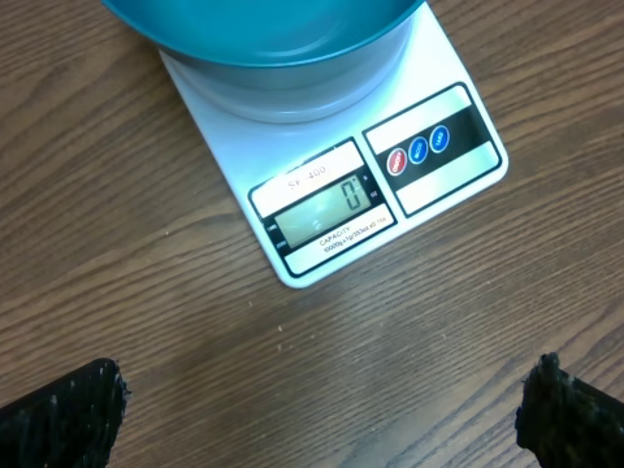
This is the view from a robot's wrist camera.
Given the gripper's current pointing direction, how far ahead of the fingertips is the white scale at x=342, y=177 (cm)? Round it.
16
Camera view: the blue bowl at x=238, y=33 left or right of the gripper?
left
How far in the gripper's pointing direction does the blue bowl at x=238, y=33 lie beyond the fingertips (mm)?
167
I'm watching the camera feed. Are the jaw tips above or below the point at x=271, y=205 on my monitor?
below
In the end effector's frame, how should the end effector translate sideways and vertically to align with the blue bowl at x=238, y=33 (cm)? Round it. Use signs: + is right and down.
[-5, -7]
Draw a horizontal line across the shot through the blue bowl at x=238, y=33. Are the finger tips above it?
no
